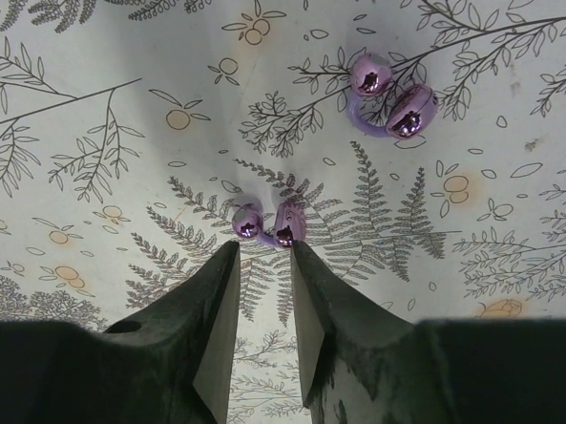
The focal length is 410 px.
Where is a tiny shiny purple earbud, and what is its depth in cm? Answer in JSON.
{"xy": [244, 222], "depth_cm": 16.6}
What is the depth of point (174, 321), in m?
0.078
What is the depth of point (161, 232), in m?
0.182
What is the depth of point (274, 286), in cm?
19.8
